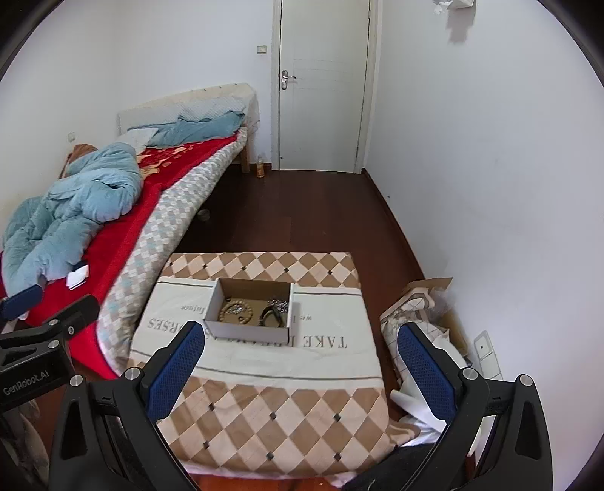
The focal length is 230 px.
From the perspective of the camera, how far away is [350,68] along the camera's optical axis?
1565mm

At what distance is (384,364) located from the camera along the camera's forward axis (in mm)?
831

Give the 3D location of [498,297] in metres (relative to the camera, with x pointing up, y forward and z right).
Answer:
(-0.141, 0.576, 0.682)

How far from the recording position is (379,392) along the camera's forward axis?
39.6cm

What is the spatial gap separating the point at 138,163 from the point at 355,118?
6.389 feet

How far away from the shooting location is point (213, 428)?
1.072 ft

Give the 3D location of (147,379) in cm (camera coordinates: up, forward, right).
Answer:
(-4.4, 6.2, -5.4)

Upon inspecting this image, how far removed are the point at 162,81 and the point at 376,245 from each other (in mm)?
2501

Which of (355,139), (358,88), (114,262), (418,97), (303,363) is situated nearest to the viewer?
(303,363)

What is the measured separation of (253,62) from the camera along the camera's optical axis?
1525 mm

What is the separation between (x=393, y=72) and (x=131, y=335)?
2.142m

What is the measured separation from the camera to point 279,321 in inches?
19.70

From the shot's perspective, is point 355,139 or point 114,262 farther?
point 355,139

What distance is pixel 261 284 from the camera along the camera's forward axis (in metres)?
0.530

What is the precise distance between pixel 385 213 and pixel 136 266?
1.688 m

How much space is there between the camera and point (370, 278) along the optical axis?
48.94 inches

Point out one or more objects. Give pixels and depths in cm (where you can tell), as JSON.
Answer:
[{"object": "wooden bead bracelet", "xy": [236, 312]}, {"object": "black band", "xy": [273, 317]}, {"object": "checked cloth", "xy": [271, 408], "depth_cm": 37.2}, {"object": "small open cardboard box", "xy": [247, 332], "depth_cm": 45.4}]

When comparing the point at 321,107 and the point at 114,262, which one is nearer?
the point at 114,262
